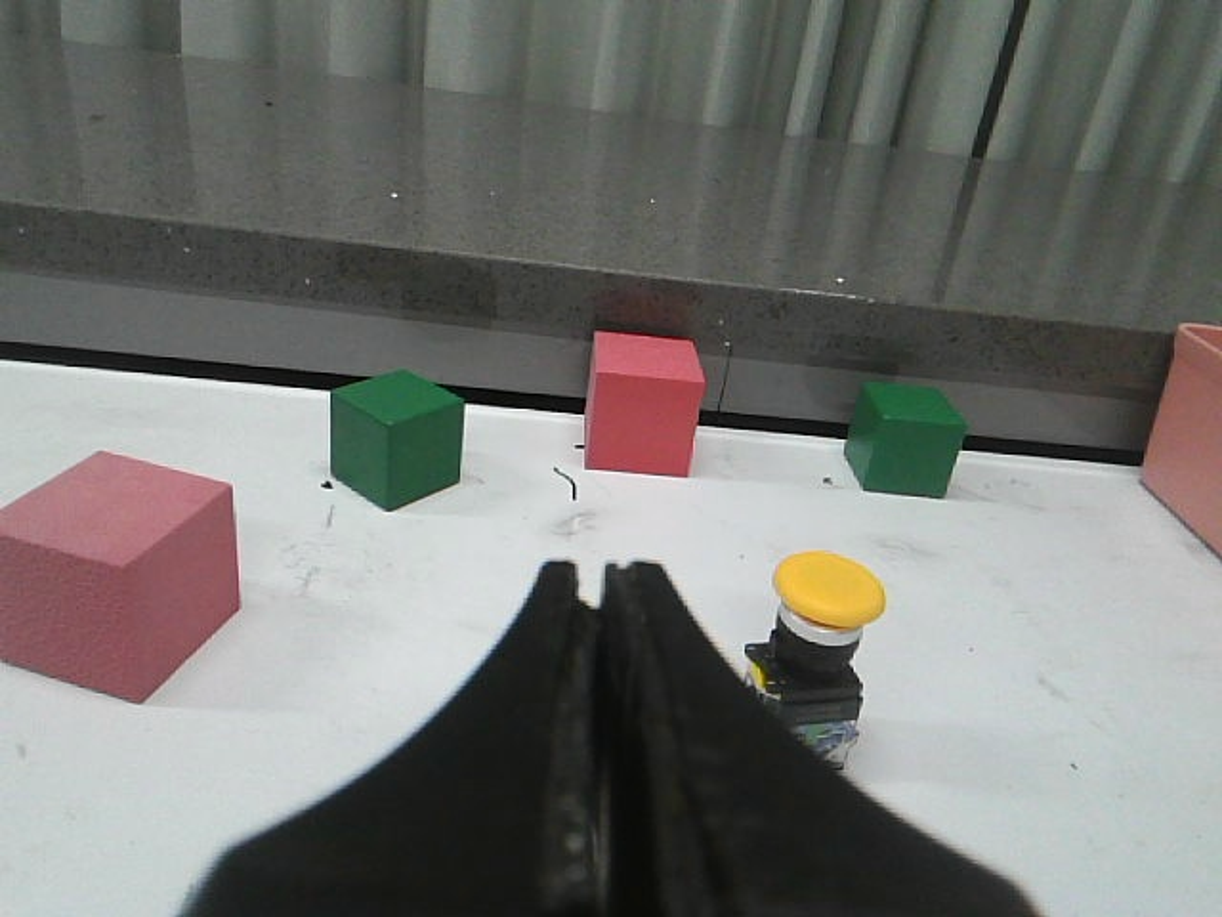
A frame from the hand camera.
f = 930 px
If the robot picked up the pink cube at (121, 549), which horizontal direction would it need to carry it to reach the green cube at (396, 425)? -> right
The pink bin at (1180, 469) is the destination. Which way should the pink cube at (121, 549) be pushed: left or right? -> right
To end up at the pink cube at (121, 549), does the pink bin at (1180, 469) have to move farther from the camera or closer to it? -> closer
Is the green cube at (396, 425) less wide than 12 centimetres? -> yes
